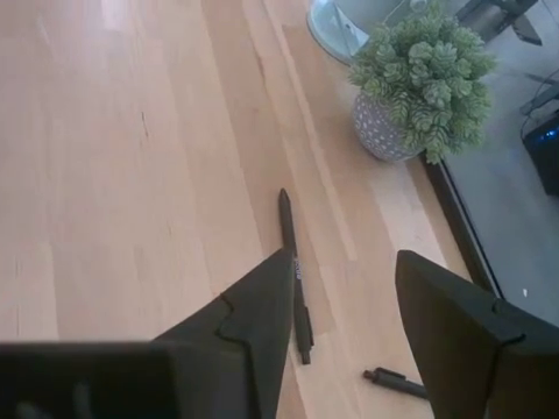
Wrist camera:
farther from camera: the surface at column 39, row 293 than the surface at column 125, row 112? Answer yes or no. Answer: no
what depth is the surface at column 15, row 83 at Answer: 279 millimeters.
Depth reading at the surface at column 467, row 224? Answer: 413 millimeters, roughly.
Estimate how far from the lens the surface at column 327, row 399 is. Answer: Around 273 millimeters.
